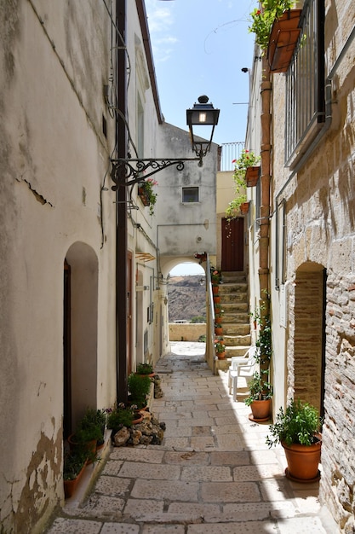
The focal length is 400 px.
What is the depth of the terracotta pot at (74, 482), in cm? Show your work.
Edges: (85, 462), (68, 499)
Real size ≈ 33.8 cm
Size in the image = √((85 - 68)² + (499 - 462)²) = 41 px
Distance from the camera = focal length × real size / size in the image = 400 × 33.8 / 41 = 329.8 cm
